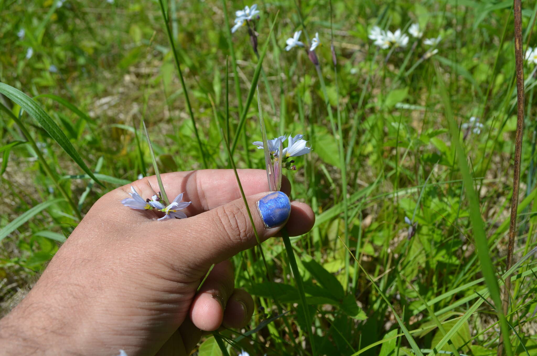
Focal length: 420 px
Please determine how far apart the green stem at (341, 160) and the grass blade at (252, 88) are. Round it. Spell it out.
=> Ten centimetres.
Between the flower cluster at (157, 205) and the green stem at (341, 160), what's closest to the camera?
=> The flower cluster.
